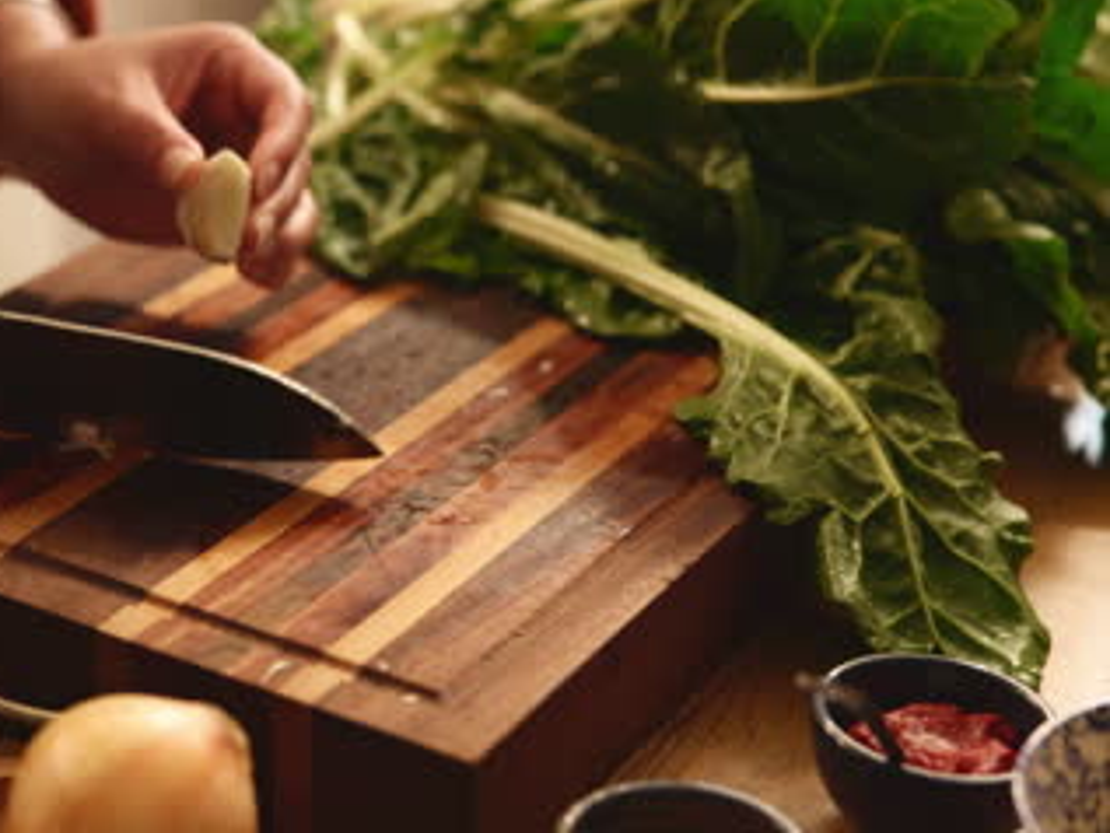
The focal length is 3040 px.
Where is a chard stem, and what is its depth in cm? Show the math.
Pixel: (681, 306)
Edges: (484, 197), (901, 484)
Span in pixels = sqrt((901 - 484)^2 + (484 - 197)^2) = 506 px
Actual span ≈ 18.0 cm
Distance = focal length * actual span / span in pixels = 3040 * 18.0 / 506 = 108.1 cm
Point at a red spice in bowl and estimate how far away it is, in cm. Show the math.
Pixel: (947, 736)
Edges: (852, 726), (1017, 747)
Span in pixels = sqrt((1017 - 852)^2 + (747 - 726)^2) = 166 px
Actual span ≈ 4.7 cm
Distance = focal length * actual span / span in pixels = 3040 * 4.7 / 166 = 86.1 cm
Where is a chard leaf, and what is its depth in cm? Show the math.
Pixel: (852, 439)
Edges: (509, 201), (1041, 663)
Span in pixels = sqrt((1041 - 509)^2 + (663 - 201)^2) = 705 px
Actual span ≈ 22.7 cm
Distance = focal length * actual span / span in pixels = 3040 * 22.7 / 705 = 97.9 cm
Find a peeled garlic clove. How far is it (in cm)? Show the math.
Pixel: (218, 208)
Edges: (208, 257), (229, 152)
Span in pixels = sqrt((229 - 208)^2 + (257 - 152)^2) = 107 px
Actual span ≈ 3.6 cm
Distance = focal length * actual span / span in pixels = 3040 * 3.6 / 107 = 102.3 cm
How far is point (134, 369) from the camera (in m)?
0.94
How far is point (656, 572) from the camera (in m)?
0.92
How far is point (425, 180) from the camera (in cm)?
116.6
